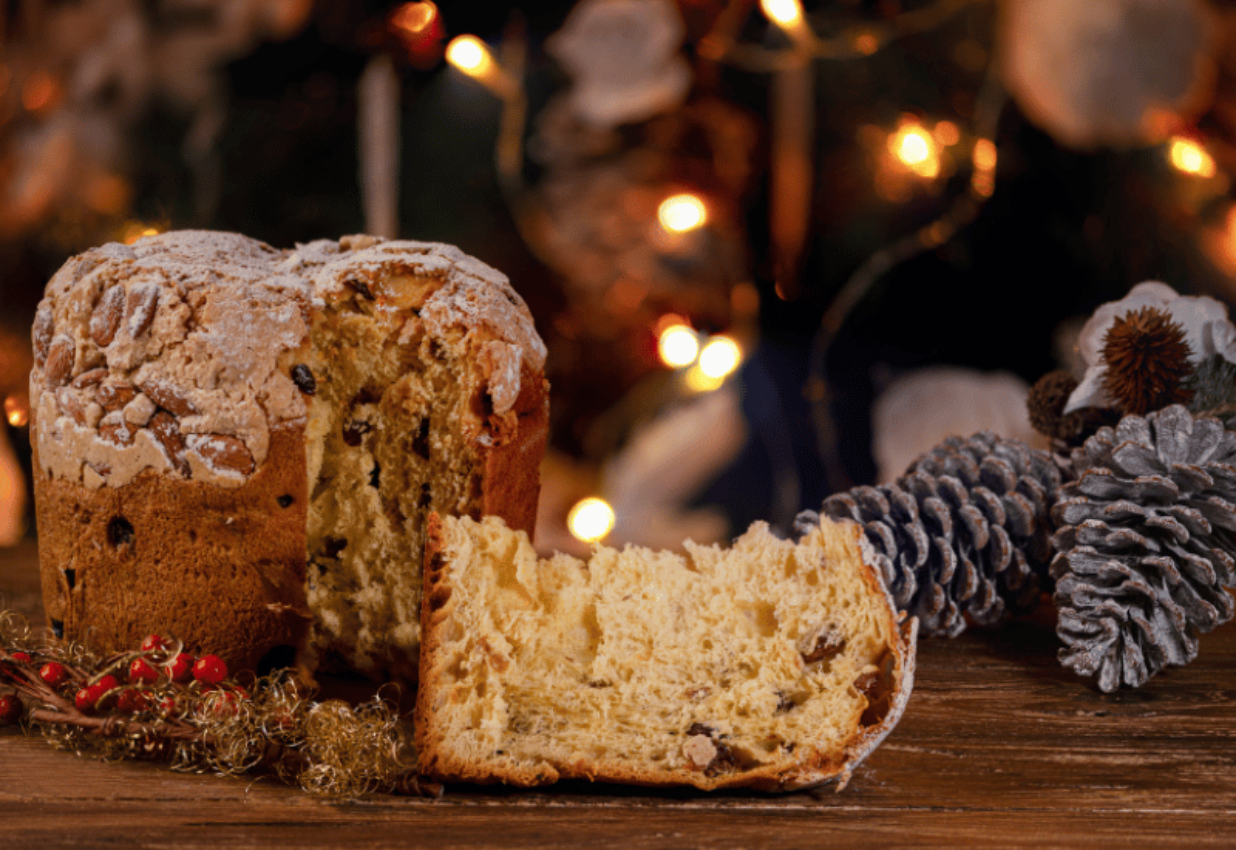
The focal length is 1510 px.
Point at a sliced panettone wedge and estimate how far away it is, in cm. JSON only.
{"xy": [657, 659], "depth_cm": 44.6}
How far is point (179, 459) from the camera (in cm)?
46.4
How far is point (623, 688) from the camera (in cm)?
44.0
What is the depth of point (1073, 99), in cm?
69.1
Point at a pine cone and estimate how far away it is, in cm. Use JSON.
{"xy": [961, 529], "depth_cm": 53.6}
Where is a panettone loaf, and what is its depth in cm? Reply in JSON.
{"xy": [272, 441], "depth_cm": 47.0}
